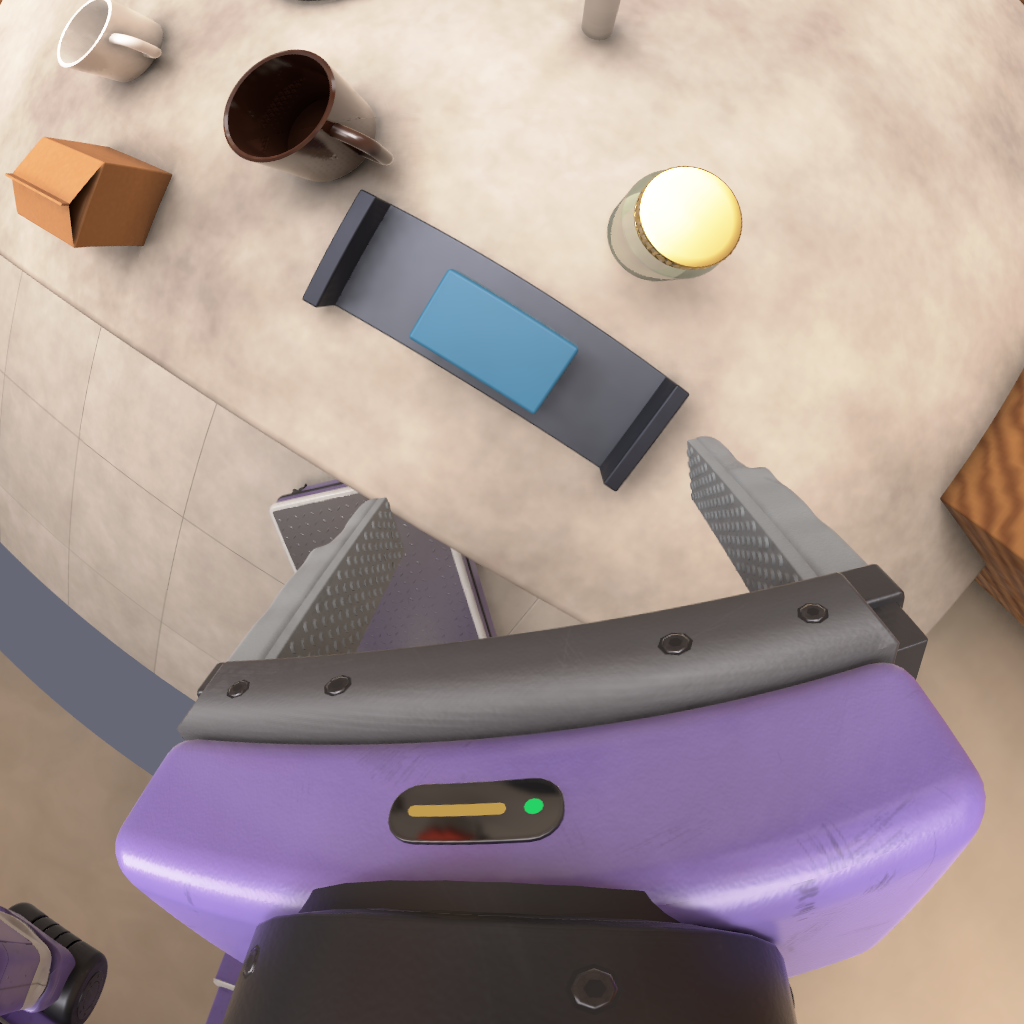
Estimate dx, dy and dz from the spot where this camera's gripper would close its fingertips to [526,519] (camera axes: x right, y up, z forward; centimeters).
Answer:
(0.3, -1.2, 28.7)

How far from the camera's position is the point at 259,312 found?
1.329 feet

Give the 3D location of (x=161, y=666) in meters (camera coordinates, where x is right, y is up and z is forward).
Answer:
(-1.638, -0.722, 1.937)

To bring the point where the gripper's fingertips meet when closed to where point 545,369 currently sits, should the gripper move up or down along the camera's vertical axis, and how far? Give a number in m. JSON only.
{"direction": "up", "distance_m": 0.097}

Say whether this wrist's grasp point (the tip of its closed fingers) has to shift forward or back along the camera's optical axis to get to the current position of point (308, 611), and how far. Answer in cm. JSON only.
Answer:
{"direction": "back", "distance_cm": 6.4}

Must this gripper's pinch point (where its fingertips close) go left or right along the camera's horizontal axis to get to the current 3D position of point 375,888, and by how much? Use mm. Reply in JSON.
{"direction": "left", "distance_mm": 22}

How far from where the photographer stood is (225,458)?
1.482 m

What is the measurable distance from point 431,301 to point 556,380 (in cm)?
10.6

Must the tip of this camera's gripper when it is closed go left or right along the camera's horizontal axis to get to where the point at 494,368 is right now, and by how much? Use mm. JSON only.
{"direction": "left", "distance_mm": 22}

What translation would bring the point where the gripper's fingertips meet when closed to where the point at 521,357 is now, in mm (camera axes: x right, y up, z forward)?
(-3, 105, 168)

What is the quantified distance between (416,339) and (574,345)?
0.113 m

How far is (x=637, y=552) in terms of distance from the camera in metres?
0.479

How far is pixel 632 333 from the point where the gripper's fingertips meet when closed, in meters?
0.270

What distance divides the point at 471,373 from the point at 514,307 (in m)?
0.057

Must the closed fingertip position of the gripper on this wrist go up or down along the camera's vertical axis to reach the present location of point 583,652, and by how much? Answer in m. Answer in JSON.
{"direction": "down", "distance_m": 0.025}

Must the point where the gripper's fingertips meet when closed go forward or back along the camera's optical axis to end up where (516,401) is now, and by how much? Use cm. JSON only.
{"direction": "forward", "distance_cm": 18.2}

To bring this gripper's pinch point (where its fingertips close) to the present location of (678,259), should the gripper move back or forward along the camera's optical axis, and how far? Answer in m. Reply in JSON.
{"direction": "forward", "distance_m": 0.080}

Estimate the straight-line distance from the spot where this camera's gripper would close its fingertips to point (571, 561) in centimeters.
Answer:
31.1

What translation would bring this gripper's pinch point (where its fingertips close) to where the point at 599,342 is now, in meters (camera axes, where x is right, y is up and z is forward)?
(0.062, 0.134, 0.215)

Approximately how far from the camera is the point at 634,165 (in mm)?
338
